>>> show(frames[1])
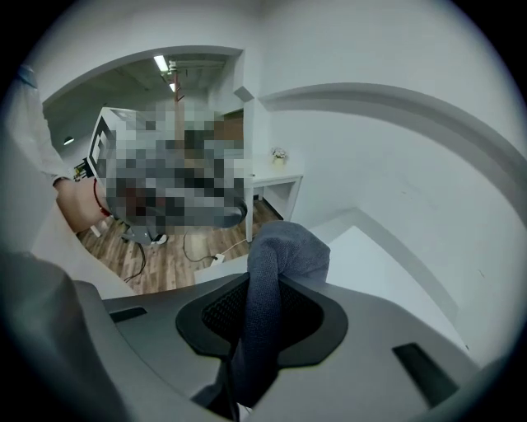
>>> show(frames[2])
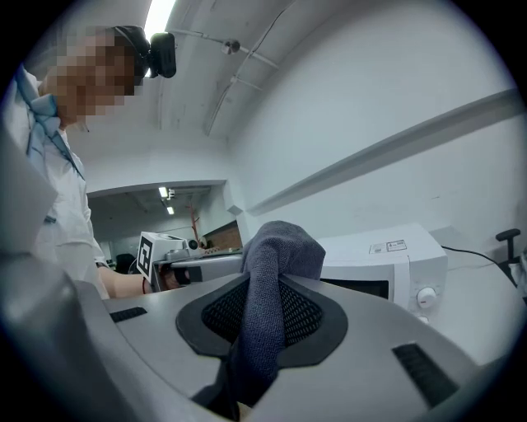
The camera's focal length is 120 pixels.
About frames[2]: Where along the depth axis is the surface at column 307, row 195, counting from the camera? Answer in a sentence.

The surface at column 307, row 195 appears at a camera distance of 1.377 metres.

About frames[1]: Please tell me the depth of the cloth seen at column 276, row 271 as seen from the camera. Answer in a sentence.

The photo places the cloth seen at column 276, row 271 at a depth of 0.097 metres.

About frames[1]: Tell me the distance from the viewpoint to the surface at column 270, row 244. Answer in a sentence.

From where the picture was taken, the surface at column 270, row 244 is about 0.109 metres away.

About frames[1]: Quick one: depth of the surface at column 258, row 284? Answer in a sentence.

The photo places the surface at column 258, row 284 at a depth of 0.087 metres.

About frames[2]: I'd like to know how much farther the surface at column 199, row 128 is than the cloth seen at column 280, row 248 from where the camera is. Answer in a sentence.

The surface at column 199, row 128 sits deeper in the scene than the cloth seen at column 280, row 248, by 2.011 metres.

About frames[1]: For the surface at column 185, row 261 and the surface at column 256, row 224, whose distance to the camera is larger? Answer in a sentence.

Between the surface at column 185, row 261 and the surface at column 256, row 224, the object deeper in the scene is the surface at column 256, row 224.

